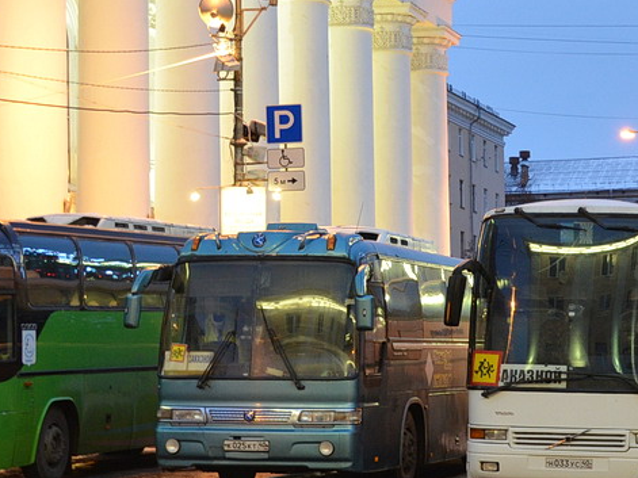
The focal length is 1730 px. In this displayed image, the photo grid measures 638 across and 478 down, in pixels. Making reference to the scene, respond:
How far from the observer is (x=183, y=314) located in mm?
19734

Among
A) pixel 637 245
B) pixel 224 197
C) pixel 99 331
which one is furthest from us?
pixel 224 197

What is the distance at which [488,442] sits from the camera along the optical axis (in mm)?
18475

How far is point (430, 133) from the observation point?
56485 mm

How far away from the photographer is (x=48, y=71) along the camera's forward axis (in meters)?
31.8

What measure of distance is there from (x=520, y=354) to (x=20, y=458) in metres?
6.35

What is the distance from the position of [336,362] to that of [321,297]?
2.56ft

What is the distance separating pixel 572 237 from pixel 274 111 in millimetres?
12747

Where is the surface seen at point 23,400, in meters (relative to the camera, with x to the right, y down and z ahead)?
(-3.49, 1.91, 20.84)

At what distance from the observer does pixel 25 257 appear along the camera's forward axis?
21.1 meters

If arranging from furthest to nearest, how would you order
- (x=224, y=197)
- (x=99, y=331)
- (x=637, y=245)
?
(x=224, y=197) > (x=99, y=331) > (x=637, y=245)

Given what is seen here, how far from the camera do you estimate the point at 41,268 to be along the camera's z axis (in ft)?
70.1

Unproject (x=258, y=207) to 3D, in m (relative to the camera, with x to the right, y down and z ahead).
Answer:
(-0.98, -0.50, 28.11)

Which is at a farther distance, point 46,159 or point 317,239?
point 46,159

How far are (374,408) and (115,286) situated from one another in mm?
4979

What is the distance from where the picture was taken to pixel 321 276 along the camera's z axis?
19.5m

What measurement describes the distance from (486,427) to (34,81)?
15.7 metres

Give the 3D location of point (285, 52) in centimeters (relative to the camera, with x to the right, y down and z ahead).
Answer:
(-87, -485, 4519)

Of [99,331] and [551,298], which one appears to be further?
[99,331]

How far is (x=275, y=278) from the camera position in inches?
770

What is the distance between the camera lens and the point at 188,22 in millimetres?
37629

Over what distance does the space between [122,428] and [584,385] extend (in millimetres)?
7596
